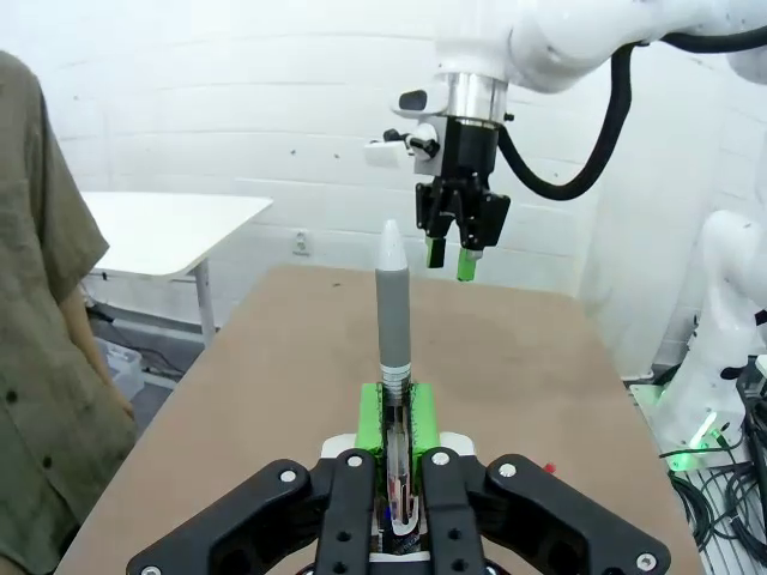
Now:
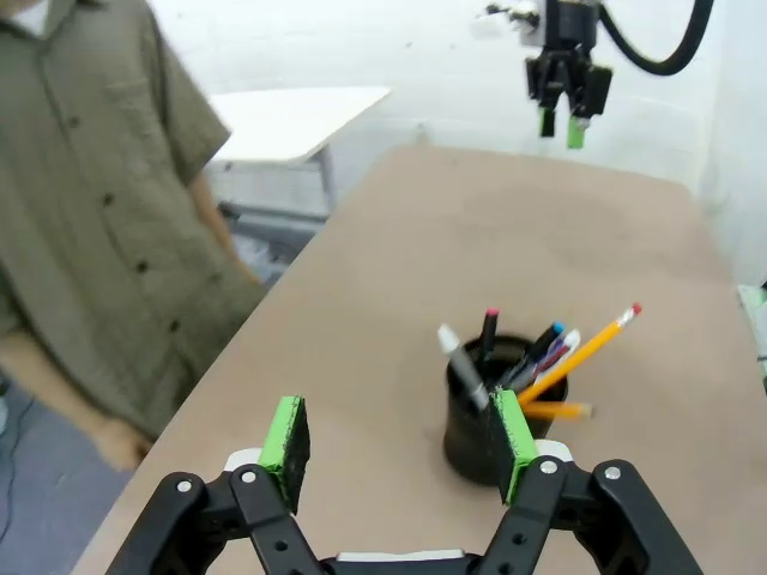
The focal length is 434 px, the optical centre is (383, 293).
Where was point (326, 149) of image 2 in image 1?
[204, 262]
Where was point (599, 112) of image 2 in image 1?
[493, 243]
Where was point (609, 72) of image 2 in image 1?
[506, 201]
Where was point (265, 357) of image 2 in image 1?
[148, 515]
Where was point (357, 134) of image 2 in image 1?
[236, 242]
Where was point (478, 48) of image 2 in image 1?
[362, 158]
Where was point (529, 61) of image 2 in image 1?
[420, 187]
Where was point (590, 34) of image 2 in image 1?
[489, 159]
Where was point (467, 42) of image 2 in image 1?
[352, 152]
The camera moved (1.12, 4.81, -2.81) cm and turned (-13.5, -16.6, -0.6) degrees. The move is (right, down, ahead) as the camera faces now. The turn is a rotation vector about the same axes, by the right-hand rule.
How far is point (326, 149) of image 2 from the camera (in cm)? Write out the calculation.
Same point in image 1: (204, 262)
Lens distortion: too large to triangulate
Estimated depth ≈ 108.1 cm
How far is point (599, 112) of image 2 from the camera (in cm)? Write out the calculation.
Same point in image 1: (493, 243)
Lens distortion: too large to triangulate
Estimated depth ≈ 39.6 cm
